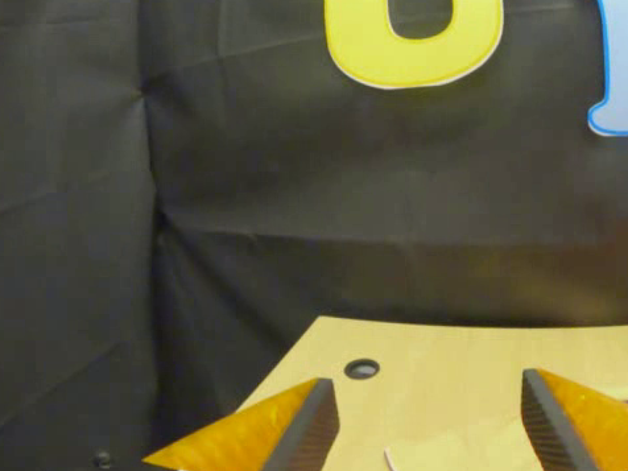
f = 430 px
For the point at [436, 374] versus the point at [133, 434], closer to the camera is the point at [436, 374].
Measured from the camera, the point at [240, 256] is 0.910 m away.
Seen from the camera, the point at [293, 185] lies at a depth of 0.810 m.
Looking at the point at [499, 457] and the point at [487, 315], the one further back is the point at [487, 315].
